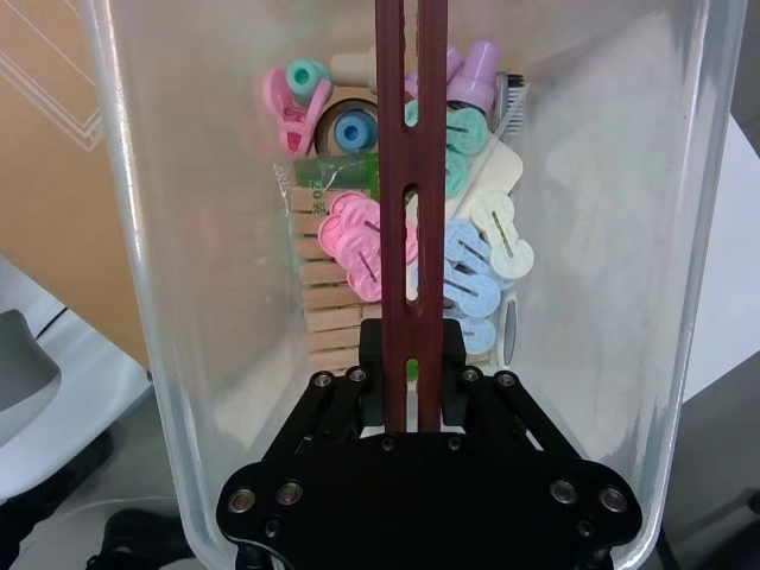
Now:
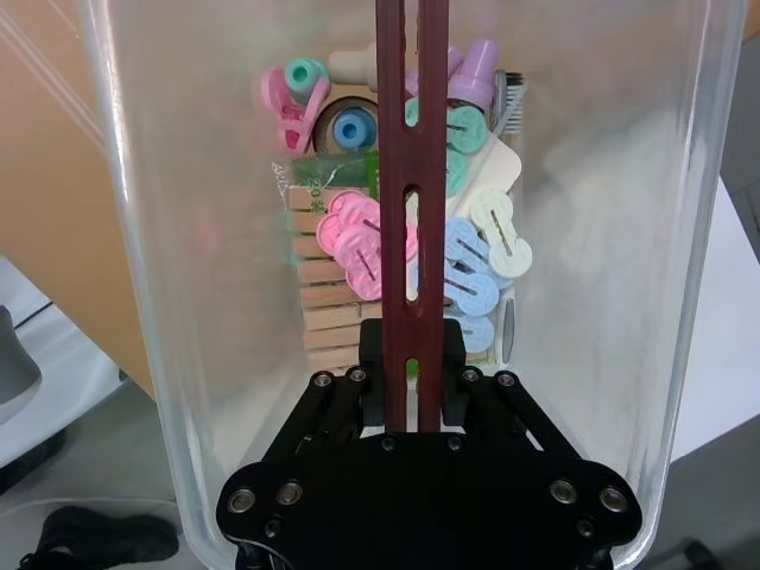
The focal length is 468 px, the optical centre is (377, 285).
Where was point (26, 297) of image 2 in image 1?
[42, 305]
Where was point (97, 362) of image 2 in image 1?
[123, 365]
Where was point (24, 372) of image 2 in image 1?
[41, 371]
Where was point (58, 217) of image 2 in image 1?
[46, 217]
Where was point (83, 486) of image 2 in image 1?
[136, 488]
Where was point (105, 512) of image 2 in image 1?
[159, 511]
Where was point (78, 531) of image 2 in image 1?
[136, 530]
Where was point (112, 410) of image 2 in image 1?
[151, 413]
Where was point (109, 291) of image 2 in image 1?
[105, 283]
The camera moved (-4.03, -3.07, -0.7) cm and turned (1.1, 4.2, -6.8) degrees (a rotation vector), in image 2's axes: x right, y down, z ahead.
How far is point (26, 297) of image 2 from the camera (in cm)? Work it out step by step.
Same point in image 1: (42, 305)
Lens distortion: small
Without the rotation = (42, 305) rotated by (-1.1, -4.2, 6.8) degrees = (-13, 271)
Disparity in x = -13 - 26 = -39 px
Pixels from centre = -13 - 377 = -390 px
Depth = (focal length * move right - pixels from centre * move ahead) / disparity = (468 * (-4.03) - (-390) * (-0.7)) / (-39) = (-1886.04 - 273) / (-39) = -2159.04 / (-39) = 55.4 cm
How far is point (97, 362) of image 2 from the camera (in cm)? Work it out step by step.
Same point in image 1: (123, 365)
Lens distortion: small
Without the rotation = (123, 365) rotated by (-1.1, -4.2, 6.8) degrees = (67, 344)
Disparity in x = 67 - 97 = -30 px
Pixels from centre = 67 - 377 = -310 px
Depth = (focal length * move right - pixels from centre * move ahead) / disparity = (468 * (-4.03) - (-310) * (-0.7)) / (-30) = (-1886.04 - 217) / (-30) = -2103.04 / (-30) = 70.1 cm
